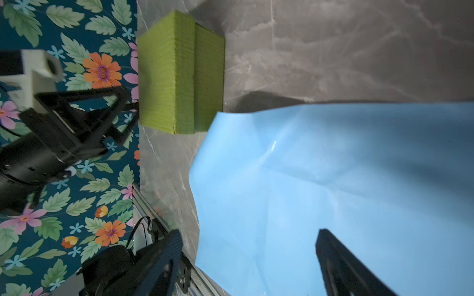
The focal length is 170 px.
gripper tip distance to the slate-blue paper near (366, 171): 11.3 cm.
